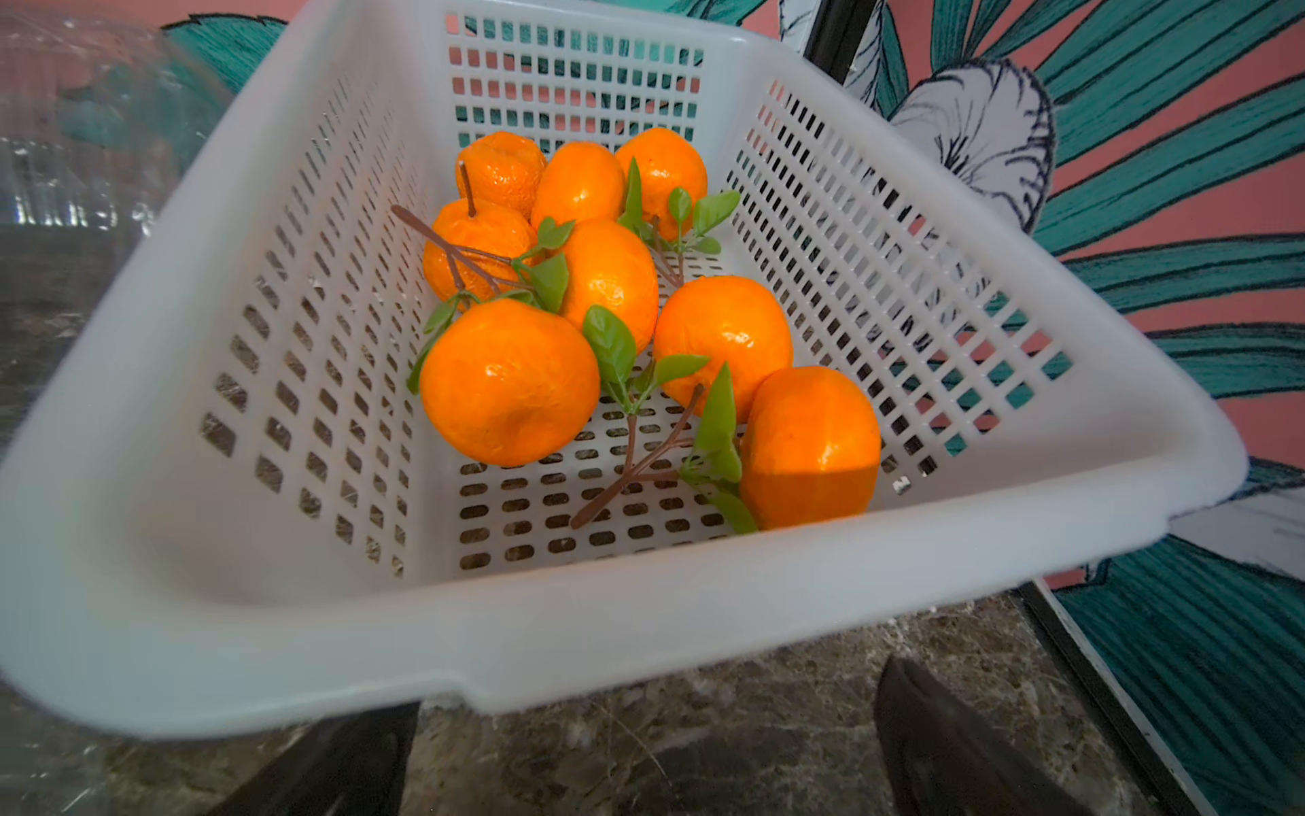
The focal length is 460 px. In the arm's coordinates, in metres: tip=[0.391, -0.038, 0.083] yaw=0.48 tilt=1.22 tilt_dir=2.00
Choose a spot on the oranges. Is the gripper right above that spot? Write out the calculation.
Oranges: pixel (510, 382)
Spot straight below the gripper: (648, 680)
Gap right in the picture ≈ -0.044 m
Gap up in the picture ≈ 0.075 m
Picture right, in the arm's axes = (cos(yaw), sin(yaw)) = (cos(0.48), sin(0.48)) = (0.887, 0.462)
Picture up, in the arm's axes = (-sin(yaw), cos(yaw)) = (-0.462, 0.887)
Move = gap right × picture right + gap up × picture up = -0.044 × (0.887, 0.462) + 0.075 × (-0.462, 0.887) = (-0.074, 0.046) m
New position = tip + move = (0.391, -0.038) + (-0.074, 0.046) = (0.317, 0.008) m
Length of the move = √((-0.074)² + 0.046²) = 0.087 m
Lined up (within 0.02 m)? 0.087 ≥ 0.02, so no
